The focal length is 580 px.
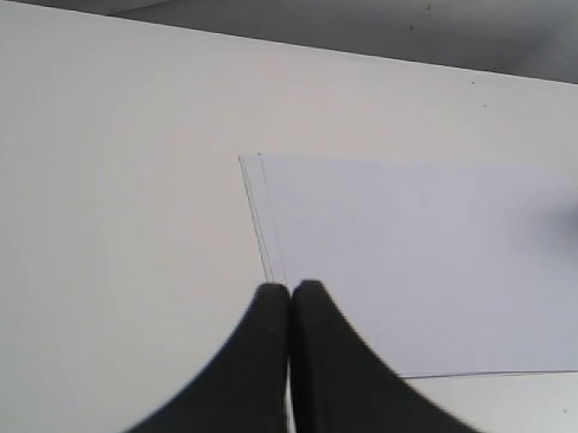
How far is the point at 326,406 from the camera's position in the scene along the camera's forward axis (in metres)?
0.073

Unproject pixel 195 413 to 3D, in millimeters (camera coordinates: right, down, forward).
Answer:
(-11, 23, 70)

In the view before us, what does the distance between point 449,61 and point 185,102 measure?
0.481m

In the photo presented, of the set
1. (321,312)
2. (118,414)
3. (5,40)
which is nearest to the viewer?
(321,312)

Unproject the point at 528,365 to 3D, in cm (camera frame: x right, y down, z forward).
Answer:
(15.2, 9.4, 37.8)

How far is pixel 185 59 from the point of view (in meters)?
0.589

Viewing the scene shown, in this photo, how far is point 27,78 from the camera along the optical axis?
500mm

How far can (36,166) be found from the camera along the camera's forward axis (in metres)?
0.420

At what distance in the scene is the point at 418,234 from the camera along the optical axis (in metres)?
0.455

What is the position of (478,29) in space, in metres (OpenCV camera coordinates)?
(0.267, -0.264, 0.817)

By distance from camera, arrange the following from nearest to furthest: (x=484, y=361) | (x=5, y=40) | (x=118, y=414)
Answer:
(x=118, y=414), (x=484, y=361), (x=5, y=40)

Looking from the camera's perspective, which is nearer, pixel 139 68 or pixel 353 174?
pixel 353 174

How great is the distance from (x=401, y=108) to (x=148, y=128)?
268mm

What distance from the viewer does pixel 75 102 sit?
49.0 centimetres

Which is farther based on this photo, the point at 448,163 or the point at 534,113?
the point at 534,113

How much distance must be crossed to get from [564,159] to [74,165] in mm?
464

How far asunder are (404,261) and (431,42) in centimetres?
50.4

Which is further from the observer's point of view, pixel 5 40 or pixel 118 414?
pixel 5 40

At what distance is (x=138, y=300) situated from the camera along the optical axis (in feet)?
1.160

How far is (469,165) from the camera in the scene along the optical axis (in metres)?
0.547

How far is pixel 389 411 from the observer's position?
7.2 centimetres

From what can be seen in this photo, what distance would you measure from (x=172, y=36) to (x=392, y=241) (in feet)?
1.131

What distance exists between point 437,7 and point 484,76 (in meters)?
0.140
